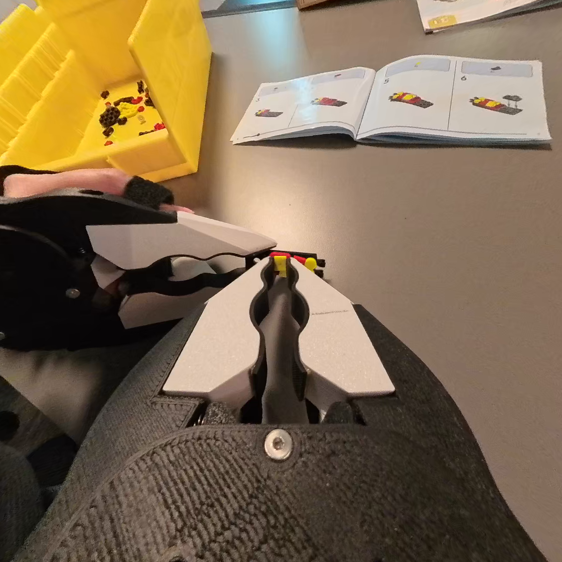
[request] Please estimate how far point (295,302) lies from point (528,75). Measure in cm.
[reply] 28.9 cm.
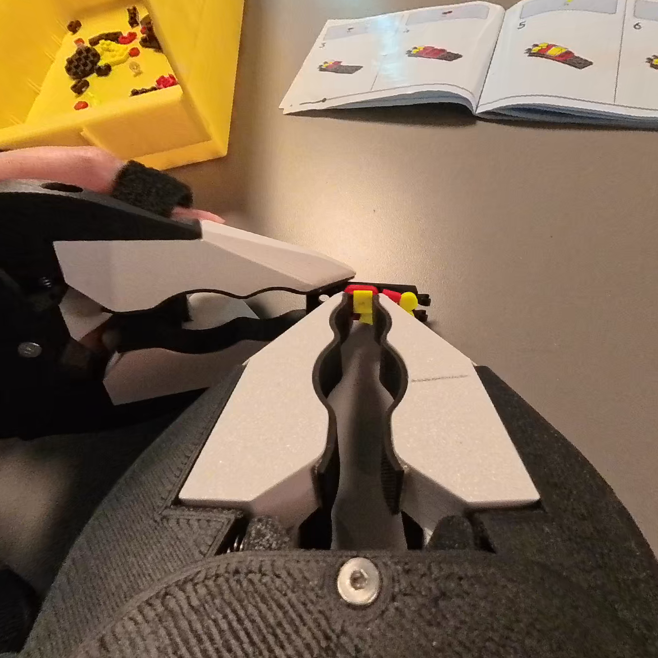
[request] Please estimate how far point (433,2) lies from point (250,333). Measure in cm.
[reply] 29.0 cm.
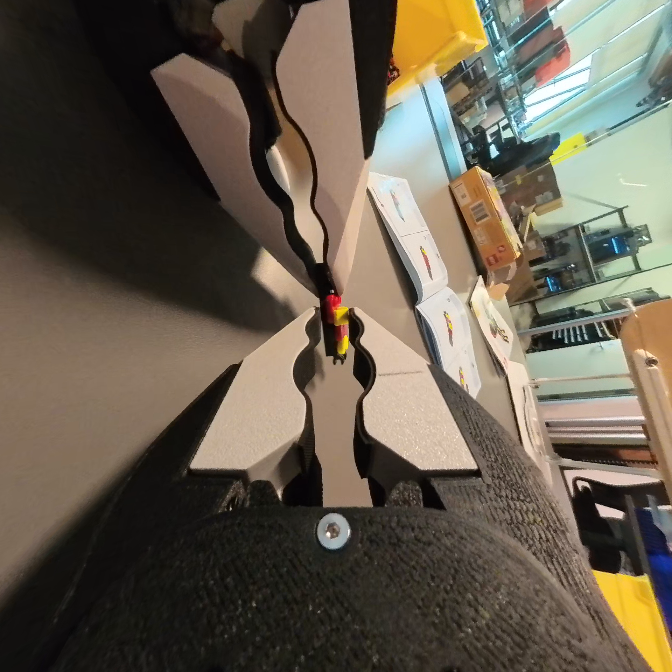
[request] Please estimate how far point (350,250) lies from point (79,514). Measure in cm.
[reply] 13.2 cm.
